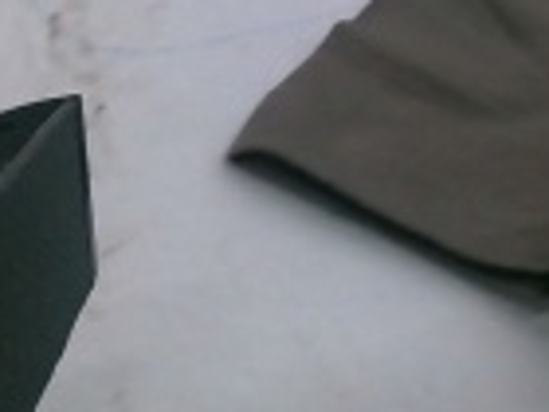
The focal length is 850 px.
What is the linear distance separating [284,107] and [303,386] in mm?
68

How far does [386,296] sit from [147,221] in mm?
49

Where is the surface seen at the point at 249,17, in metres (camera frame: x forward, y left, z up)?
(0.215, 0.006, 0.048)

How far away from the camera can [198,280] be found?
0.531ft

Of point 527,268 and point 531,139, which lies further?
point 531,139

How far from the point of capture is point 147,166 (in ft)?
0.59

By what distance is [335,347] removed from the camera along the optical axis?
6.02 inches

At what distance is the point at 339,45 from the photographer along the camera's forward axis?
20.5 cm

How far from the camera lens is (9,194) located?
84mm

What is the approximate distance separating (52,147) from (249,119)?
95 mm

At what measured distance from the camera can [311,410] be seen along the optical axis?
14.5cm

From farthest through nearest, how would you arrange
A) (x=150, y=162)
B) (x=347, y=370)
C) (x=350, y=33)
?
(x=350, y=33)
(x=150, y=162)
(x=347, y=370)

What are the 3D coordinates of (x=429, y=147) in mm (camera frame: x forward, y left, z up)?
(185, -34, 13)

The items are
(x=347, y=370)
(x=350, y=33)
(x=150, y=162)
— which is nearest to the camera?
(x=347, y=370)

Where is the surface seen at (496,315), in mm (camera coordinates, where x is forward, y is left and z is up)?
(157, -41, -20)

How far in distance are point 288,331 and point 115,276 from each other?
3.4cm

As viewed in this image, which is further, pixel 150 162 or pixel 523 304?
pixel 150 162

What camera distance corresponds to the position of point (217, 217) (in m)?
0.17

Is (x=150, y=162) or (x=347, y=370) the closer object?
(x=347, y=370)

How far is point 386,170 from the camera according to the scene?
17.9 cm

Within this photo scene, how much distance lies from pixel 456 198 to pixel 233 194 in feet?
0.15

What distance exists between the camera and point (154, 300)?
0.16 m
